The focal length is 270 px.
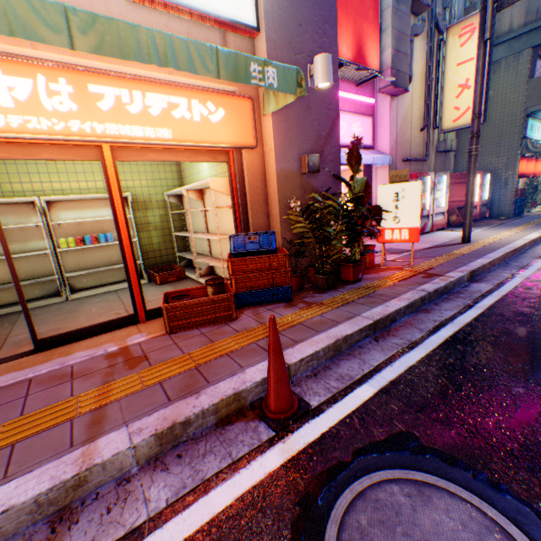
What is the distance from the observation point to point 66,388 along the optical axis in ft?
8.33

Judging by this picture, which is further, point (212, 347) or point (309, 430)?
point (212, 347)

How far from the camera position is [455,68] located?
9461 mm

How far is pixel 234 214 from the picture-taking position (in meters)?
4.61

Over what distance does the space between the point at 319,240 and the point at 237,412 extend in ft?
9.73

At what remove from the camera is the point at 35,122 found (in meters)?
2.88

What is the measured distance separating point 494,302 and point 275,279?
3308 millimetres

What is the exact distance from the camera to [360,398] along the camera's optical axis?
2.37m

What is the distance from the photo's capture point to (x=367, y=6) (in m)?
7.27

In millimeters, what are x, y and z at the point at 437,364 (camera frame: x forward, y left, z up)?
(2734, -1688, -953)

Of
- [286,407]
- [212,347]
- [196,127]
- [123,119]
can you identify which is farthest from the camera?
[196,127]

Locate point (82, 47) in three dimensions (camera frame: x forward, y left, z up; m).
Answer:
(2.28, 1.58, 1.88)

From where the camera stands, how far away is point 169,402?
2.22 meters

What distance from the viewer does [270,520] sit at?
1519mm

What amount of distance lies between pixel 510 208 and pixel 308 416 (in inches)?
583

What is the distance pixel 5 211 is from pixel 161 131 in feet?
12.5

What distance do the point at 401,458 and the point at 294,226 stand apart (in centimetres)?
331

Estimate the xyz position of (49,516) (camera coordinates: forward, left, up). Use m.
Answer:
(1.61, 1.32, -1.46)

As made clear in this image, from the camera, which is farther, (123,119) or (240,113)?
(240,113)

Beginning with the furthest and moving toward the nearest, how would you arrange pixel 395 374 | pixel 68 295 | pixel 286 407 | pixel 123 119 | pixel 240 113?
pixel 68 295 → pixel 240 113 → pixel 123 119 → pixel 395 374 → pixel 286 407

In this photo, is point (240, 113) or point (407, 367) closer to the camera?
point (407, 367)

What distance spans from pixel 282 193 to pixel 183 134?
1737 millimetres

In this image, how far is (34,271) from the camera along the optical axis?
17.6 feet
